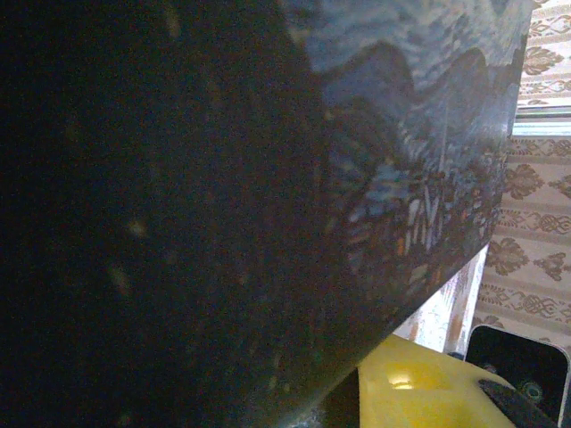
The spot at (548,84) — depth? 55.8 centimeters
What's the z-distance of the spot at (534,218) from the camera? 59.9 centimeters
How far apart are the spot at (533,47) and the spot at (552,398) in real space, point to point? 53.7 centimeters
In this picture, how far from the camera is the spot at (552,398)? 13.5 centimeters
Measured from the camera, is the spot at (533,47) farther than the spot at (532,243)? nope
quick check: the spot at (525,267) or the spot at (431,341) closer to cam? the spot at (431,341)
